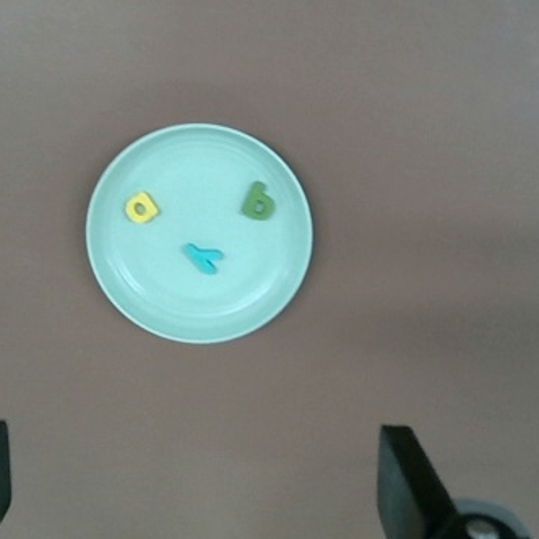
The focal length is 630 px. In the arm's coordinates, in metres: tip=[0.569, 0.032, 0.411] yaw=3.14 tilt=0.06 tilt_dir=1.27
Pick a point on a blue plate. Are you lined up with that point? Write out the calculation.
Blue plate: pixel (198, 223)
Spot straight below the gripper: (232, 199)
Offset right in the image ≈ -0.031 m
Offset up in the image ≈ -0.021 m
Image right, in the arm's axes = (cos(yaw), sin(yaw)) = (cos(3.14), sin(3.14)) = (-1.000, 0.002)
Image up, in the arm's axes = (-sin(yaw), cos(yaw)) = (-0.002, -1.000)
Move = offset right × image right + offset up × image up = -0.031 × (-1.000, 0.002) + (-0.021) × (-0.002, -1.000) = (0.031, 0.021) m
Goal = tip + move = (0.569, 0.032) + (0.031, 0.021) = (0.600, 0.053) m
Distance to move = √(0.031² + 0.021²) = 0.037 m
Lined up (within 0.02 m)? 0.037 ≥ 0.02, so no
